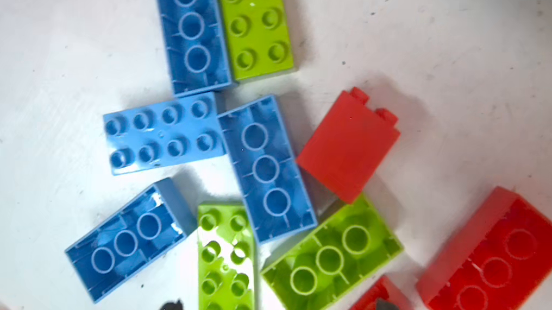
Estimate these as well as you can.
Q1. After trading the spots of the green brick at (353, 245) and the green lego at (226, 240), which way would the green lego at (226, 240) have moved in the picture, right or left?
A1. Right

Q2. Is pulling the green lego at (226, 240) to the right in the photo a way to move it away from the green brick at (353, 245)?
A2. No

